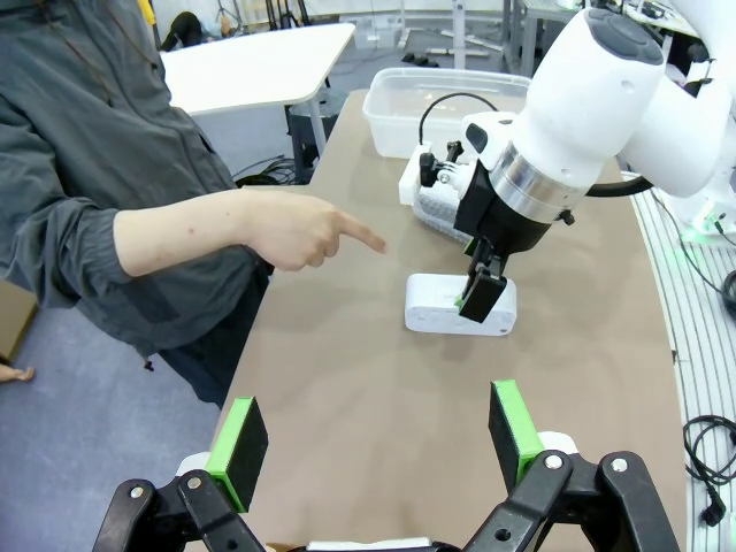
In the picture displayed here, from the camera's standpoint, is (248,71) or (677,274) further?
(248,71)

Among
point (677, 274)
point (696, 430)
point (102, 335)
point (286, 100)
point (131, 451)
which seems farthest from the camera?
point (102, 335)

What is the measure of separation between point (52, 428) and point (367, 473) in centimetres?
177.3

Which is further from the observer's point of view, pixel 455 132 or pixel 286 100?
pixel 286 100

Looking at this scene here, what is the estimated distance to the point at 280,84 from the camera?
1.017m

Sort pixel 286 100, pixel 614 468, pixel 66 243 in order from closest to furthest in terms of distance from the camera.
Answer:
pixel 614 468 < pixel 66 243 < pixel 286 100

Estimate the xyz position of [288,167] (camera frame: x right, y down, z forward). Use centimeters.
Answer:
(-45.6, -63.2, 220.1)

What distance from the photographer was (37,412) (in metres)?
1.448

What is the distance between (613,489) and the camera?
0.260 feet

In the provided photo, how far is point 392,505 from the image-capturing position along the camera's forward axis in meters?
0.413

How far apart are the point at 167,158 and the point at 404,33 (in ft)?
11.411

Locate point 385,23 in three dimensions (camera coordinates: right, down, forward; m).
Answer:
(0.128, -2.325, 3.258)

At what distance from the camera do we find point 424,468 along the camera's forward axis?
43.6 centimetres

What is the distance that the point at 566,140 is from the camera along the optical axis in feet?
0.888

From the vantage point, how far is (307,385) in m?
0.510

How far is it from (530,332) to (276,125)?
8.185 ft

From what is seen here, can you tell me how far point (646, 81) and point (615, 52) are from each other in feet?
0.095

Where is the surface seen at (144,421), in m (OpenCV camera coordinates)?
(-0.901, 0.550, 1.429)

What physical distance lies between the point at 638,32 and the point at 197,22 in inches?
182.23

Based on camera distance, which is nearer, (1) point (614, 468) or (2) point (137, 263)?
(1) point (614, 468)

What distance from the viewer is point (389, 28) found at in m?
3.246

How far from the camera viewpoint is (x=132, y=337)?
570mm

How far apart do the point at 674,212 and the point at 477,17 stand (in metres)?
3.577
